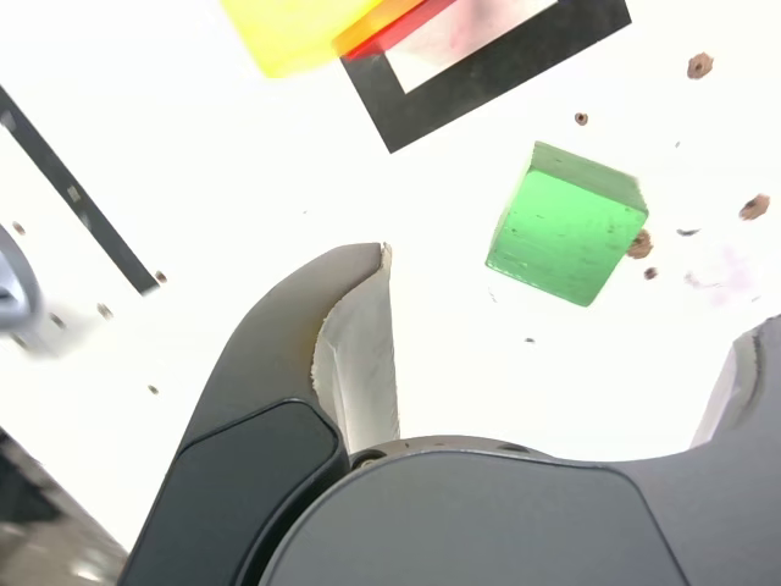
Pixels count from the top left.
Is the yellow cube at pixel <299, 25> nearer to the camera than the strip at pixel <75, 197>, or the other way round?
yellow cube
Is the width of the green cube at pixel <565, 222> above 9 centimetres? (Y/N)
N
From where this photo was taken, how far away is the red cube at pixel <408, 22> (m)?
0.152
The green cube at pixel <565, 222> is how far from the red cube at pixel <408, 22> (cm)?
8.2
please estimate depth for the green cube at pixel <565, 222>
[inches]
6.0
